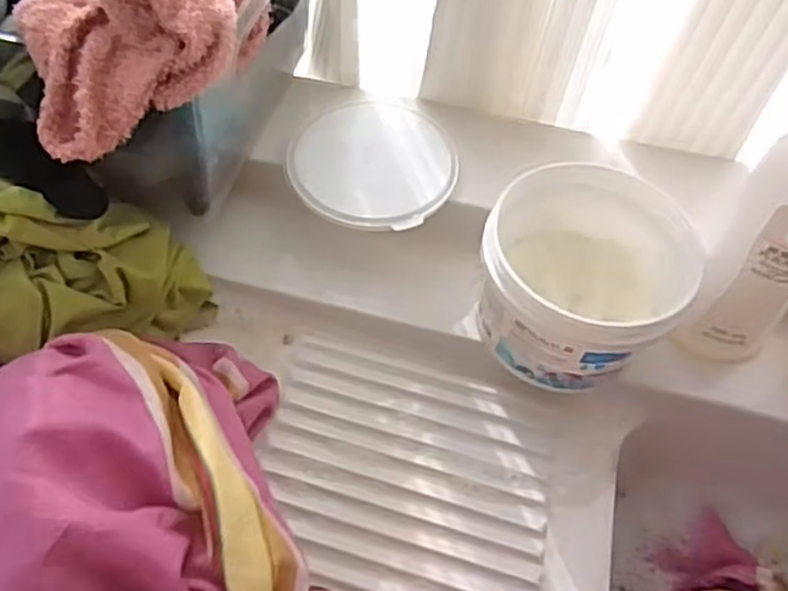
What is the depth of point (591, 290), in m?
0.47
